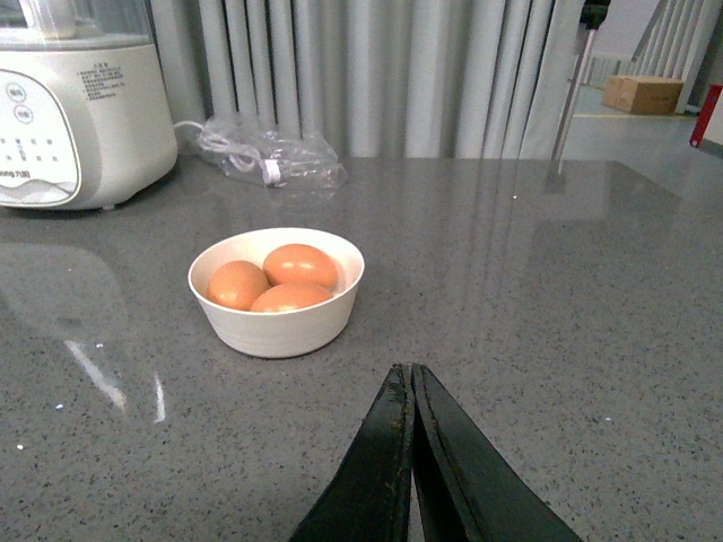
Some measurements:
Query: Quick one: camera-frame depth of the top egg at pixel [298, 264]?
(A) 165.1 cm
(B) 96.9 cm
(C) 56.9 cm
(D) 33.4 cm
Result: D
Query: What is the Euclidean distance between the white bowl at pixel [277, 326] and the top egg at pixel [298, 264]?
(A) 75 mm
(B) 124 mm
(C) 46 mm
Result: A
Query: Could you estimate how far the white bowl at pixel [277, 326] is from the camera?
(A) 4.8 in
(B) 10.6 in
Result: B
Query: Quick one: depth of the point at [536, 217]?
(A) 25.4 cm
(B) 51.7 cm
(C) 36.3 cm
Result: B
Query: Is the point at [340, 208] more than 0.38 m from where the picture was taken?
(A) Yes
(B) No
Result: A
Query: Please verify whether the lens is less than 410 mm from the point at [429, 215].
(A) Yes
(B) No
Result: B
